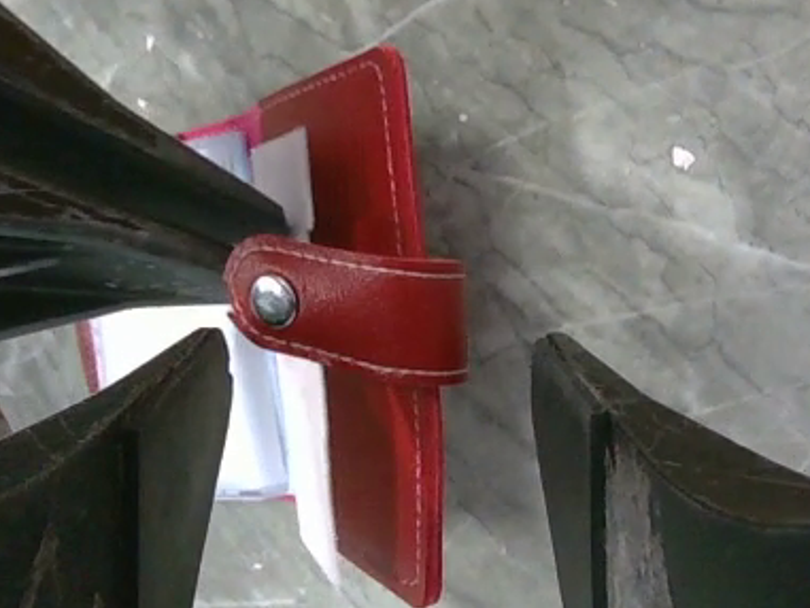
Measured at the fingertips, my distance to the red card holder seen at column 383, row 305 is 2.0 centimetres.
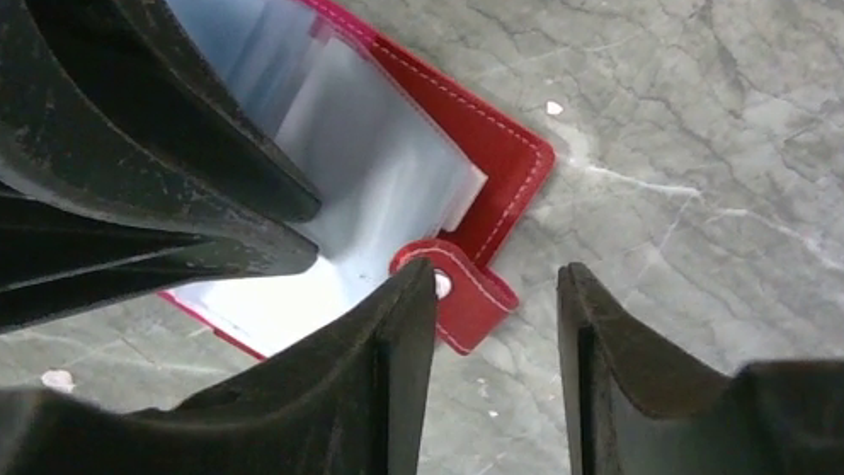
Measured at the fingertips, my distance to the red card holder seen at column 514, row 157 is 4.1 centimetres.
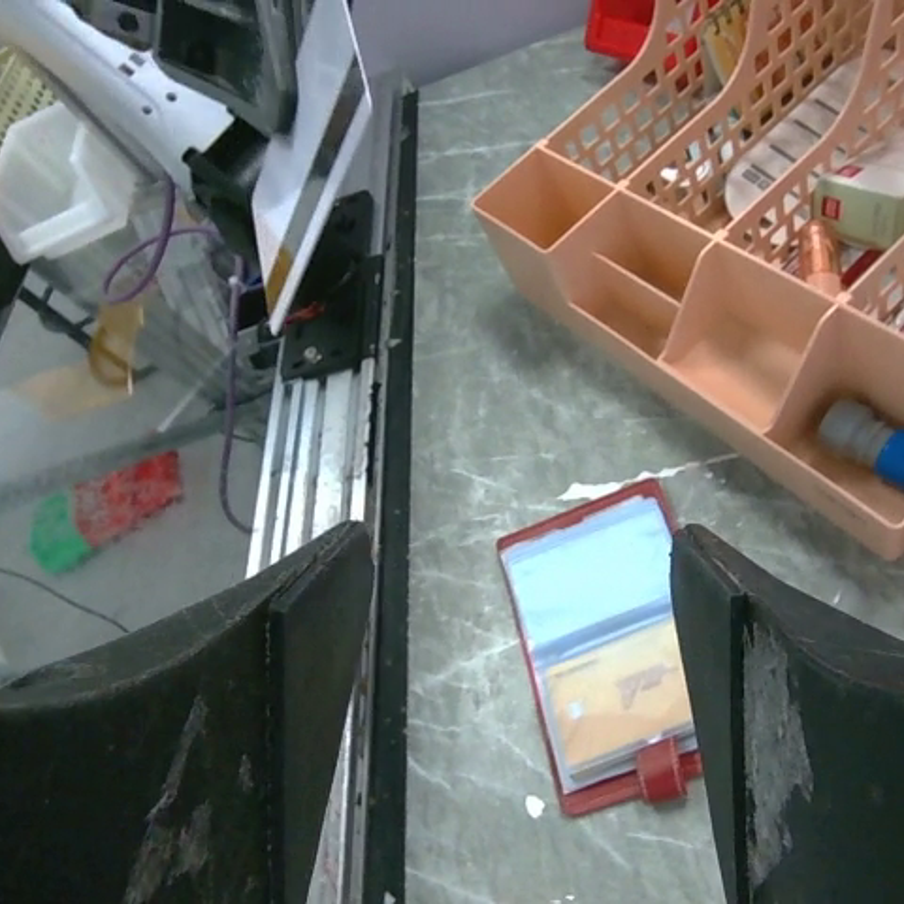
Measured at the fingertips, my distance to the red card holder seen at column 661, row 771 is 24.4 centimetres.
